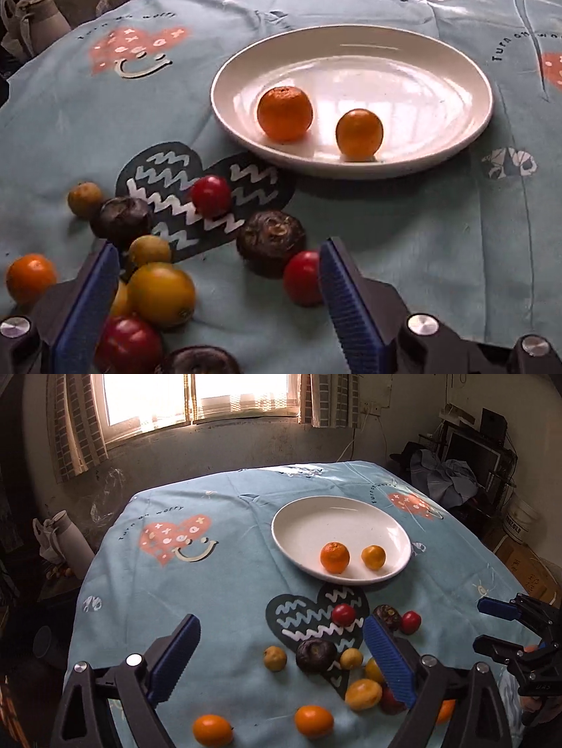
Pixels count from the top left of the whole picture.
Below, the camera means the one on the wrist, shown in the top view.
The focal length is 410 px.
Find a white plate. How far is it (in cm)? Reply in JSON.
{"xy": [483, 102], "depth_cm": 29.5}
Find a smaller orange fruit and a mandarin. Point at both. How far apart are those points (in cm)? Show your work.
Smaller orange fruit: pixel (358, 134), depth ≈ 28.1 cm
Mandarin: pixel (285, 112), depth ≈ 31.8 cm
Difference across the image ≈ 5.1 cm
Depth difference = 31.8 − 28.1 = 3.7 cm
Distance = √(difference across the image² + depth difference²) = √(5.1² + 3.7²) = 6.3 cm
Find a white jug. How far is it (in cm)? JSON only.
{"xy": [44, 19], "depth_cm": 105.0}
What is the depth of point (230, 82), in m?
0.394
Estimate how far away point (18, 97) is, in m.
0.488
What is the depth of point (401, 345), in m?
0.070
